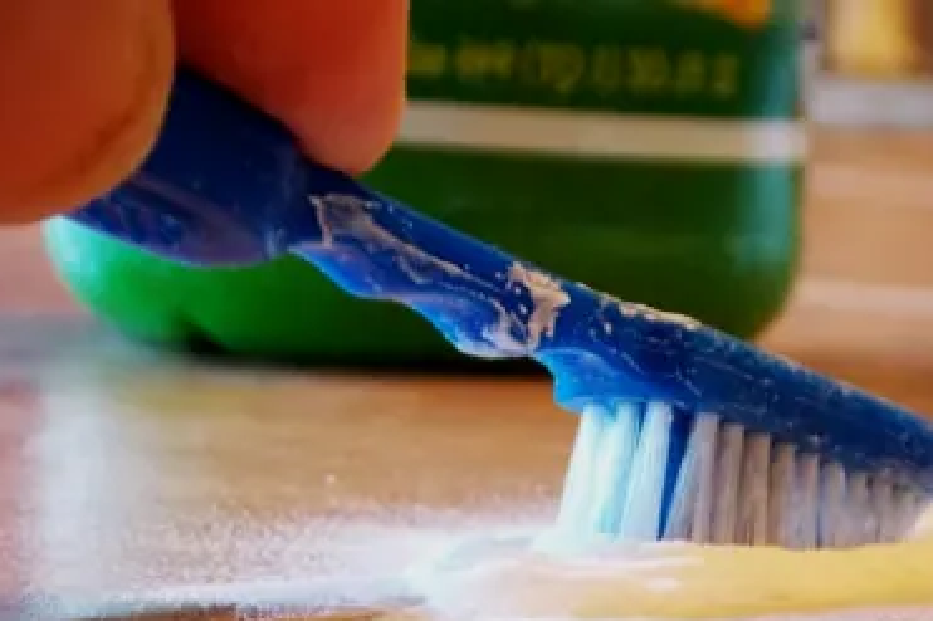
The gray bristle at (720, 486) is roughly 0.010 m across.
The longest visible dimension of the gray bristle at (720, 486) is 0.029 m.
